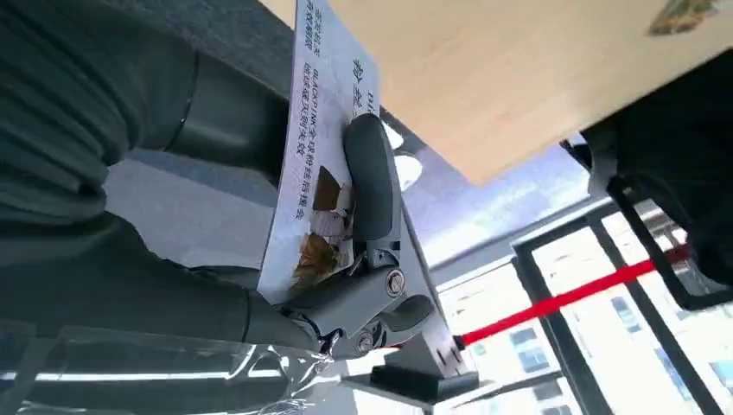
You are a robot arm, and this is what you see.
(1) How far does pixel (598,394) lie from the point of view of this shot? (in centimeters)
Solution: Approx. 266.1 cm
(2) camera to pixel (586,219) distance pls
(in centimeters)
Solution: Approx. 310.8 cm
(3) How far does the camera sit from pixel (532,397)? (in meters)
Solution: Approx. 2.993 m
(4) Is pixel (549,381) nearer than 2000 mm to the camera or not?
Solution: No
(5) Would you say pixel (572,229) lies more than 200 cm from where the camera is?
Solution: Yes
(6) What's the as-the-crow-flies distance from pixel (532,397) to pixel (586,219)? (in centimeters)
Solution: Approx. 152.4 cm
